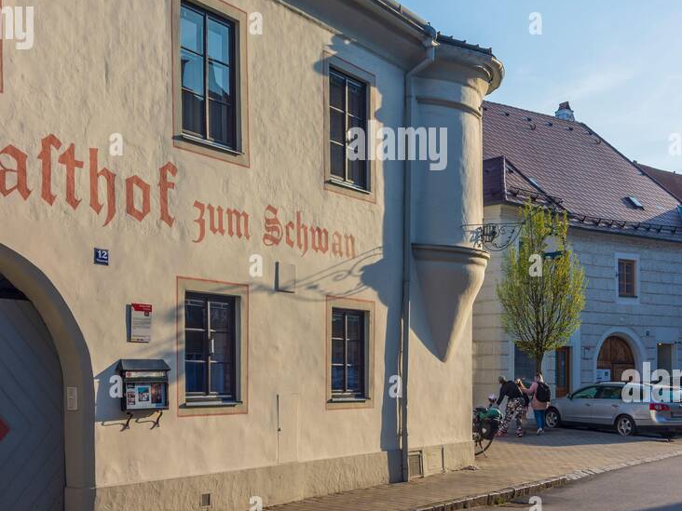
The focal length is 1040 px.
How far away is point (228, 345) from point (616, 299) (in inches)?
908

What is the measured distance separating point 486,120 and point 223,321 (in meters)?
23.2

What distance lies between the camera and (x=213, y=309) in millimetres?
12898

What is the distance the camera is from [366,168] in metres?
16.2

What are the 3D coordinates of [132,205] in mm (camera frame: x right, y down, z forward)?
(-2288, -560, 11542)

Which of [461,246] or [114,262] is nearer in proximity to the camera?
[114,262]

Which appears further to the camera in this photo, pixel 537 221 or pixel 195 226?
pixel 537 221

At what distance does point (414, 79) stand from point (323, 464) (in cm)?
661

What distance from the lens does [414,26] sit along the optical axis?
54.5ft

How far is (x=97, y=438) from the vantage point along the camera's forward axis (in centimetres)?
1090

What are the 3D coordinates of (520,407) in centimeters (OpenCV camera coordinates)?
(438, 370, 2537)

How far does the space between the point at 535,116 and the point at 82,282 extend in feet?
95.0

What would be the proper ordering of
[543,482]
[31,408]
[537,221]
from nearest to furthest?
[31,408], [543,482], [537,221]

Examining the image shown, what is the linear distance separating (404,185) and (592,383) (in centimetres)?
1695

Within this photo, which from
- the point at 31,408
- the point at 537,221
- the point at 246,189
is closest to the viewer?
the point at 31,408

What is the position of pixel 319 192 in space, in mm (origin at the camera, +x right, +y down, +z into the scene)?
(-310, -907, 14808)

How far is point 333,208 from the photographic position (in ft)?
49.6

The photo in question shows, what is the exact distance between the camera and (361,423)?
50.7ft

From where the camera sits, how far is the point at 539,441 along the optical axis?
24333mm

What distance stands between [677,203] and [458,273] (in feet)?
79.7

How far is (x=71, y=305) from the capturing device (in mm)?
10677

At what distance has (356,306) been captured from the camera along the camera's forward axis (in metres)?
15.5

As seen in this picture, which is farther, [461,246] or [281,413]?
[461,246]
